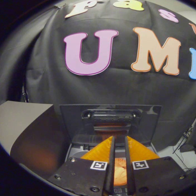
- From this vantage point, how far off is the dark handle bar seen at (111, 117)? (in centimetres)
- I'd say 27.3 cm.
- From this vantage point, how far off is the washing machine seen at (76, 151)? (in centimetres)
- I'd say 32.5 cm.
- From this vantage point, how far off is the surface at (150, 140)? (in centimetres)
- I'd say 31.4 cm.
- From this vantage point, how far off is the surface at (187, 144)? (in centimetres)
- I'd say 68.5 cm.
